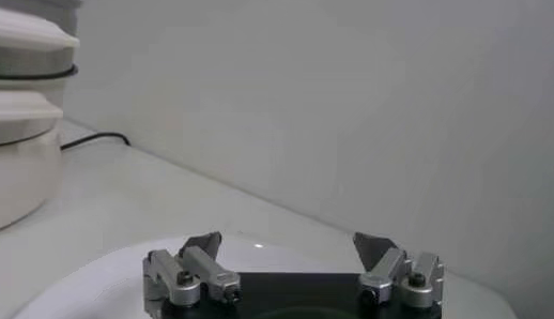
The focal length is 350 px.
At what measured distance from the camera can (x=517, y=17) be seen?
1.363ft

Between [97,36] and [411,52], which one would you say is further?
[97,36]

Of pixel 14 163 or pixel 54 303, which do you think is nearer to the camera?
pixel 54 303

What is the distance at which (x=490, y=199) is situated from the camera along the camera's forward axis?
0.468 metres

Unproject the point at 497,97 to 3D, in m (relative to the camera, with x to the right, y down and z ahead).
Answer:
(0.277, -0.077, 0.439)

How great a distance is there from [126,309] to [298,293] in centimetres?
18.0

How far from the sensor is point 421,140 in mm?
478

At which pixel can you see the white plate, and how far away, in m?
(87, 302), 0.255 m

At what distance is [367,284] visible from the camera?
15.0 cm

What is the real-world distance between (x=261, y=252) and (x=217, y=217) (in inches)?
4.51

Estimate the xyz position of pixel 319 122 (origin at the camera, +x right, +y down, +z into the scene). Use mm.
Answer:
(62, -54, 516)

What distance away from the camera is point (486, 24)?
1.398ft

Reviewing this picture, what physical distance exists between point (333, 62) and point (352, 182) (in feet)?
0.575

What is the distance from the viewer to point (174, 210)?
459mm

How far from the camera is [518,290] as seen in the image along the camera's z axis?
1.584 ft

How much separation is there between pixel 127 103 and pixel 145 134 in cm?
6.4

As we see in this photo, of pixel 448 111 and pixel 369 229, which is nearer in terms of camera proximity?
pixel 448 111

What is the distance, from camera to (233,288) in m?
0.143
